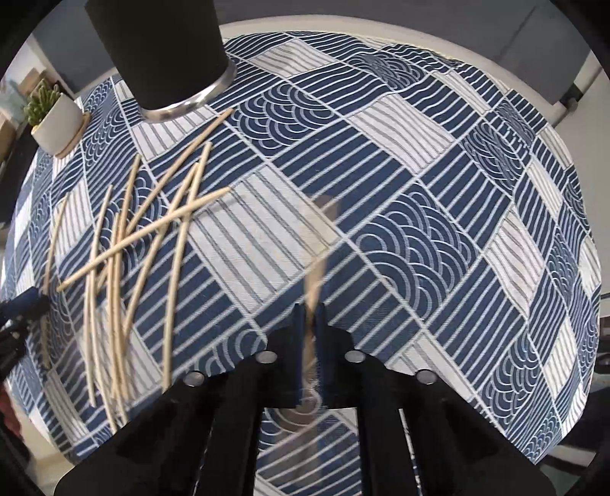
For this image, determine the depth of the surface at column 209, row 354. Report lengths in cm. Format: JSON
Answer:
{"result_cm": 12.3}
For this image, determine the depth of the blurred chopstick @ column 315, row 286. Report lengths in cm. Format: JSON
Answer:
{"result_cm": 13.3}
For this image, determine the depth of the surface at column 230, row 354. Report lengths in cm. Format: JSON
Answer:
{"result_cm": 12.3}
